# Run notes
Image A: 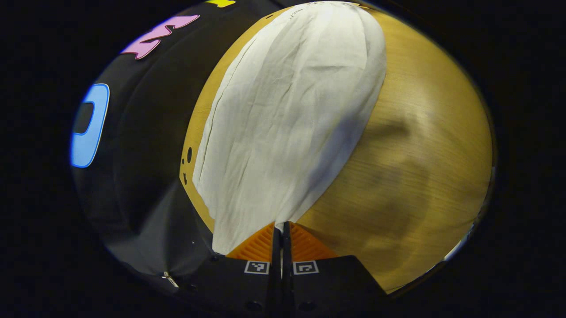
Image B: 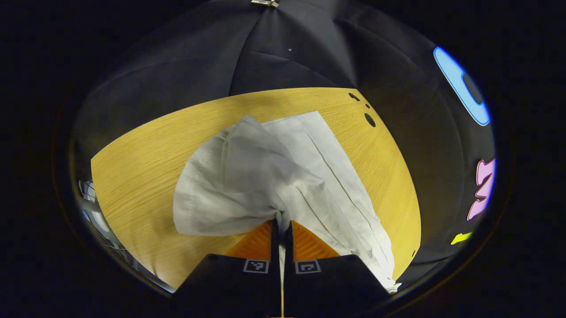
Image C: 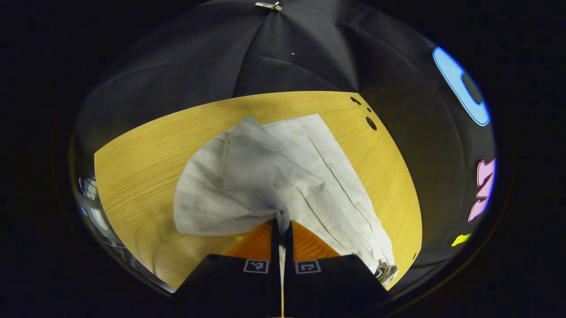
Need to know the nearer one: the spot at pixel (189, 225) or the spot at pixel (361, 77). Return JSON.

{"estimate": "spot at pixel (189, 225)"}

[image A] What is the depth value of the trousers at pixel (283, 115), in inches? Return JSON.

{"estimate_in": 7}

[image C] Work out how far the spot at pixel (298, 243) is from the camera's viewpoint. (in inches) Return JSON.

{"estimate_in": 4}

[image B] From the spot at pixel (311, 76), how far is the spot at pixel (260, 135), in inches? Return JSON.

{"estimate_in": 18}

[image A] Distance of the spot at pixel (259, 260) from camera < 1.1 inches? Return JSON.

{"estimate": false}

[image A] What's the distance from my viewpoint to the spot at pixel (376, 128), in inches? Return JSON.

{"estimate_in": 4}

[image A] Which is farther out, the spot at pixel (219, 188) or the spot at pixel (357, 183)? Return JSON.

{"estimate": "spot at pixel (219, 188)"}

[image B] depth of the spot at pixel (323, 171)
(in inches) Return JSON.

{"estimate_in": 8}

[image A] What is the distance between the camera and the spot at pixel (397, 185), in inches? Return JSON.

{"estimate_in": 3}

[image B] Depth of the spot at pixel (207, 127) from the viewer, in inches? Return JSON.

{"estimate_in": 6}

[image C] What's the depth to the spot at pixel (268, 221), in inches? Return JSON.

{"estimate_in": 5}

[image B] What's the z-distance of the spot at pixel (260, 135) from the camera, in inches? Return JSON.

{"estimate_in": 7}

